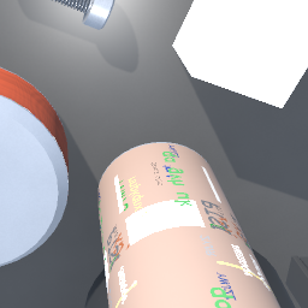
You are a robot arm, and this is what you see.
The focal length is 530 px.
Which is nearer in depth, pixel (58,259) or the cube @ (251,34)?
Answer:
The cube @ (251,34).
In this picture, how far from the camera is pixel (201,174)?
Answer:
21.6 centimetres.
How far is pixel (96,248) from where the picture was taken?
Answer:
26.0 centimetres.
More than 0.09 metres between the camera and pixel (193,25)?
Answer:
Yes.
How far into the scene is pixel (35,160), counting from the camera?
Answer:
19.2 centimetres.
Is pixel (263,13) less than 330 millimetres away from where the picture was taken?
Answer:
Yes.
